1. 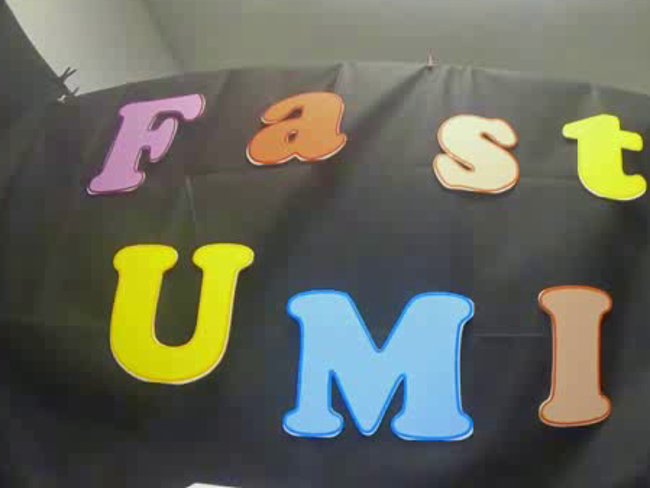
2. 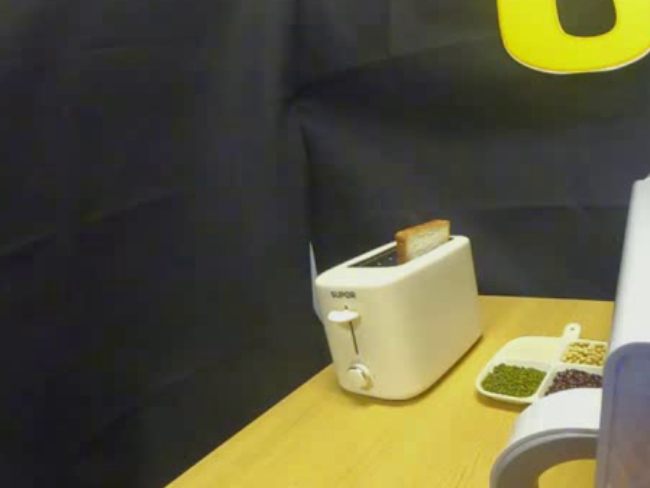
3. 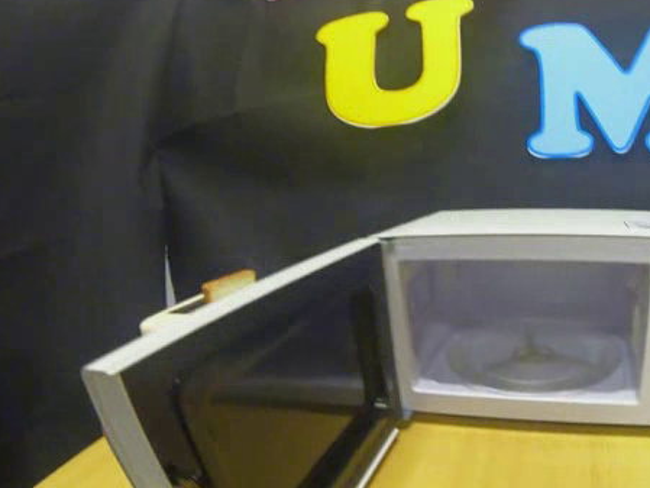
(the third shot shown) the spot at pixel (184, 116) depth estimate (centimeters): 109.2
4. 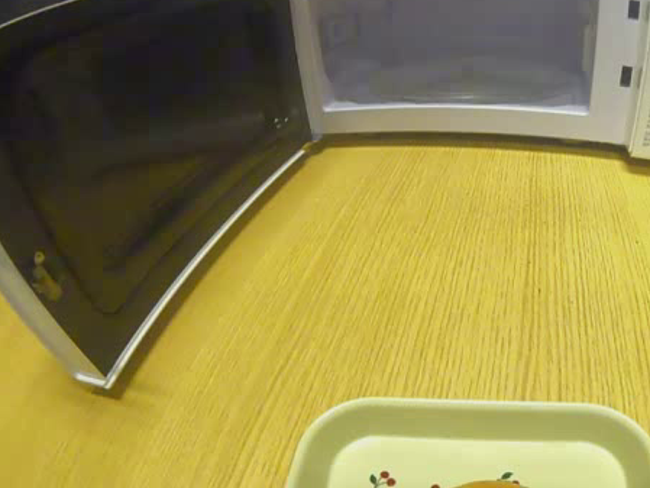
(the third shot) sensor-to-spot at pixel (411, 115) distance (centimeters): 86.0
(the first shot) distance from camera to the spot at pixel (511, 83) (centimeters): 106.3
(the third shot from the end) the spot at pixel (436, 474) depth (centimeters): 37.2
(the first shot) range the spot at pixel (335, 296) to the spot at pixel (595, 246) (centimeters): 52.3
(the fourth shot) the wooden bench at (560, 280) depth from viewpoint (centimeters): 25.8
